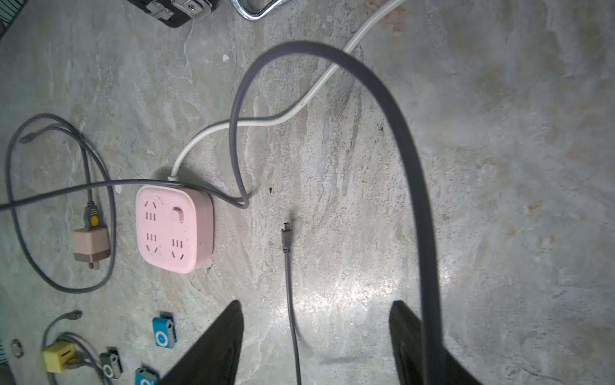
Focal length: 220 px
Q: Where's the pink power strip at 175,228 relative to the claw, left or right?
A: left
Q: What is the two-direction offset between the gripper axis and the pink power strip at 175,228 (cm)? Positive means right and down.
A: (-16.9, 6.8)
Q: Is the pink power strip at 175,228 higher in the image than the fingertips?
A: yes
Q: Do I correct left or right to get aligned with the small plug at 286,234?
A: left
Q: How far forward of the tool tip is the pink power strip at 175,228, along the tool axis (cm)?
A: 15.1
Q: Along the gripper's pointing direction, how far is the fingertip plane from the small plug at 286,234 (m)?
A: 0.139
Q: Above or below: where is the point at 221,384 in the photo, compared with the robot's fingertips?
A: below
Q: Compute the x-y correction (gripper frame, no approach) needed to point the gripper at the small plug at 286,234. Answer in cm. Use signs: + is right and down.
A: (-3.2, 6.5)
